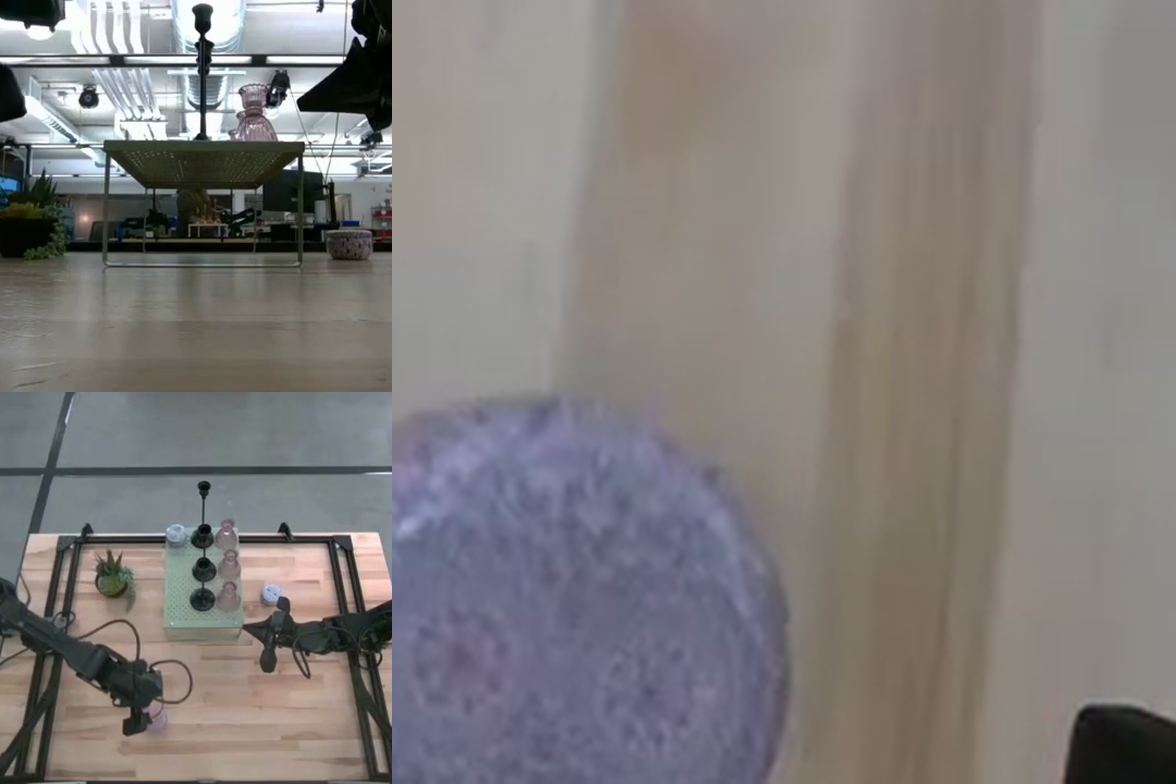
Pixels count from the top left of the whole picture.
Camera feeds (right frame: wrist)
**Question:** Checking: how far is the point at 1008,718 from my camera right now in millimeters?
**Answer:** That's 296 mm.

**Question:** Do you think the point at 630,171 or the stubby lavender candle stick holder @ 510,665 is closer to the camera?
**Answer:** The stubby lavender candle stick holder @ 510,665, it seems.

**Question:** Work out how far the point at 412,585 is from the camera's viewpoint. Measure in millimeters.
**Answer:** Around 189 mm.

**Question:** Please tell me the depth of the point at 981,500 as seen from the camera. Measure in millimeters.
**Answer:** Maybe 299 mm.

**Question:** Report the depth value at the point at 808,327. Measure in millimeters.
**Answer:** Close to 280 mm.

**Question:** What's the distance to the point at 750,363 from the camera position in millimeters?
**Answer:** 272 mm from the camera.

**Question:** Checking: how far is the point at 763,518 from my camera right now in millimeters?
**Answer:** The depth is 270 mm.

